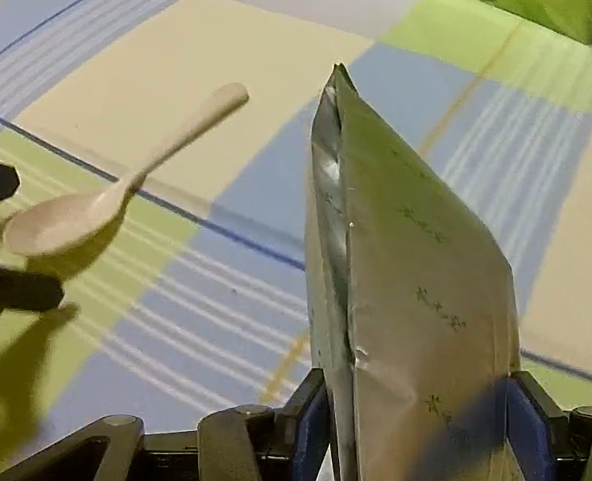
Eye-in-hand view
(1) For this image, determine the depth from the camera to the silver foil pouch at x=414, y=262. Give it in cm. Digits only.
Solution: 12.8
